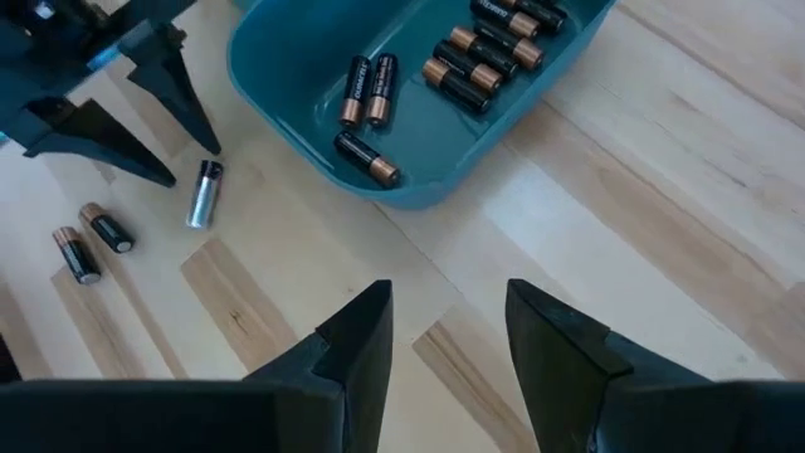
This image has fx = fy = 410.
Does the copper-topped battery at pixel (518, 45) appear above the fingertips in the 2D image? yes
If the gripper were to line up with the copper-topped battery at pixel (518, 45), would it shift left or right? right
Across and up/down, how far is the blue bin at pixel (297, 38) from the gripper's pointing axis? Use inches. left by 3.1 in, then up by 3.1 in
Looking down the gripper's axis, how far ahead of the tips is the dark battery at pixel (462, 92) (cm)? approx. 17.5 cm
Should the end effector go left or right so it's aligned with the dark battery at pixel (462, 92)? right
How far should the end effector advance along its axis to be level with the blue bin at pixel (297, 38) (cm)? approx. 17.6 cm
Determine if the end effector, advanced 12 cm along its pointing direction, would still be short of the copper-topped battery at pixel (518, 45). yes
